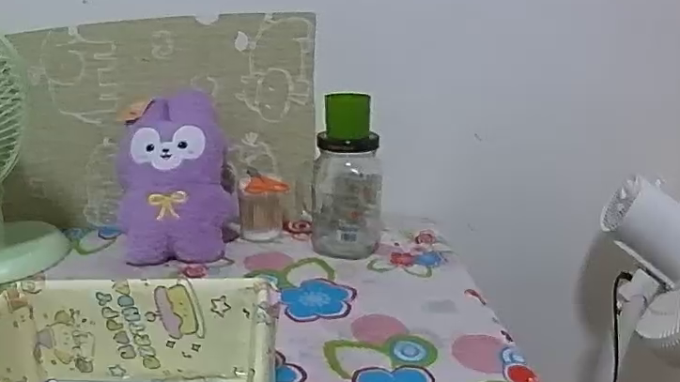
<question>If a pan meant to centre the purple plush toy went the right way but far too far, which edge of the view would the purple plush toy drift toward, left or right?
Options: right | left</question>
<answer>right</answer>
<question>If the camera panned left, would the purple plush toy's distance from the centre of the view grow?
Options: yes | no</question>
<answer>no</answer>
